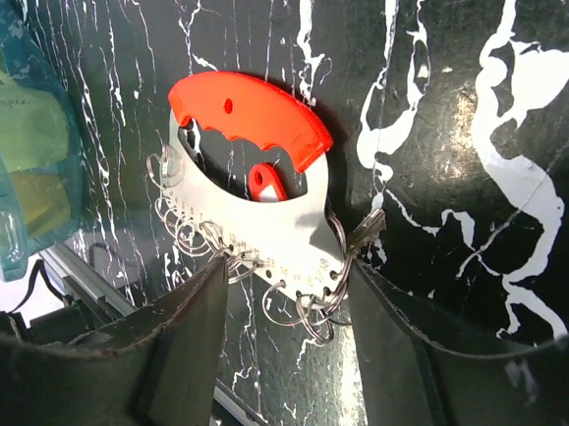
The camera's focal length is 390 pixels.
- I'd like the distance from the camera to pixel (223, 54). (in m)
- It's about 0.179m away.
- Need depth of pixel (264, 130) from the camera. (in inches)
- That's 6.3in.
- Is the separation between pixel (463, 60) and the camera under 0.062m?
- No.
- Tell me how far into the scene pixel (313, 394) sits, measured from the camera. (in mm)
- It's 193mm away.
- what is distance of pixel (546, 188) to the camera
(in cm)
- 9.6cm from the camera.
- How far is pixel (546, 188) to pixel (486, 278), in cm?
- That's roughly 3.2cm.
